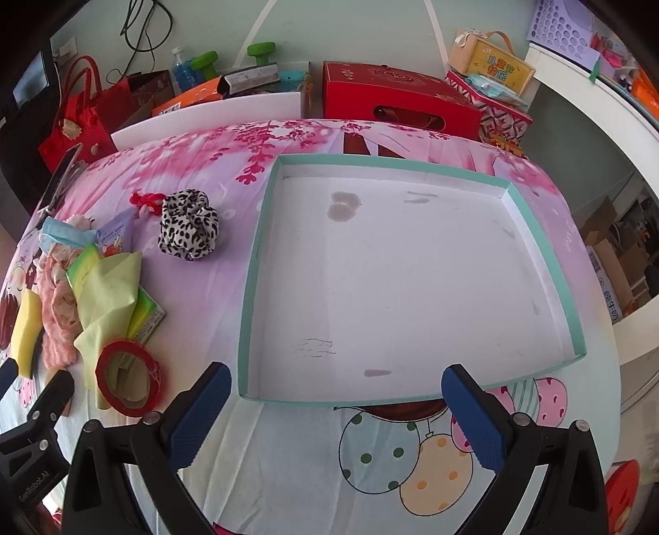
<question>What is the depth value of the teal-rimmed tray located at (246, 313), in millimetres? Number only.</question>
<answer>155</answer>
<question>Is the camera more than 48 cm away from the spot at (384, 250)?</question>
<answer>No.</answer>
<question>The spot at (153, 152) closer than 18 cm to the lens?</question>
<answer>No.</answer>
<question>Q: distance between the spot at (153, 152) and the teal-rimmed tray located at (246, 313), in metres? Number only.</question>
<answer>0.355</answer>
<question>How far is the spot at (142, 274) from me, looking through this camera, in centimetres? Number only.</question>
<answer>18.8</answer>
